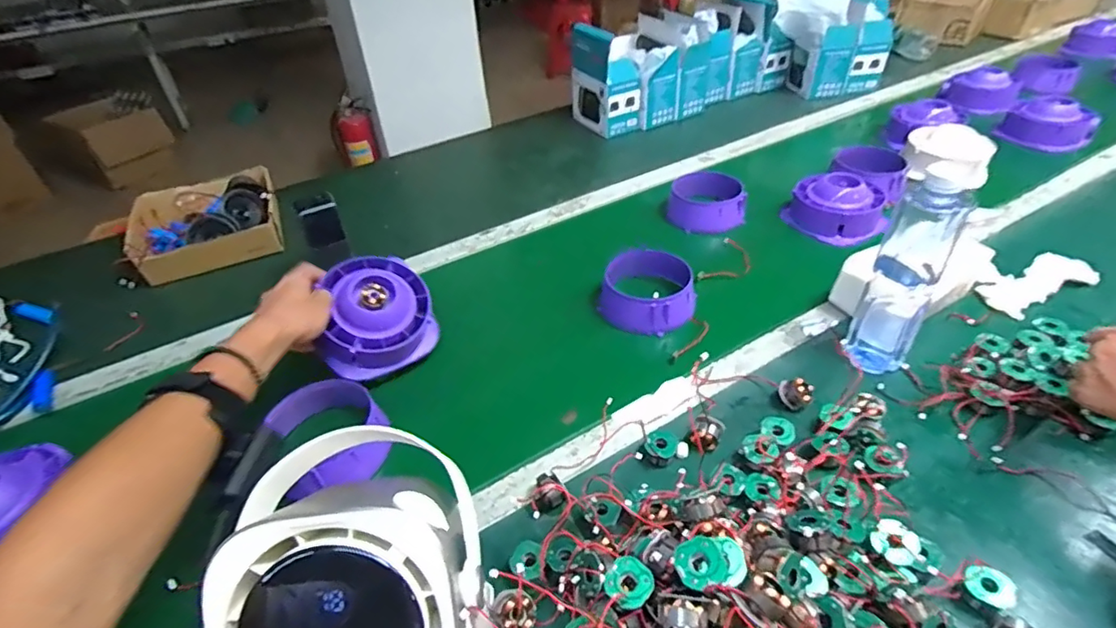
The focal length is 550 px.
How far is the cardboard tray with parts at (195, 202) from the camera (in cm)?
88.6
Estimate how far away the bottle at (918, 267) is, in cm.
58.2
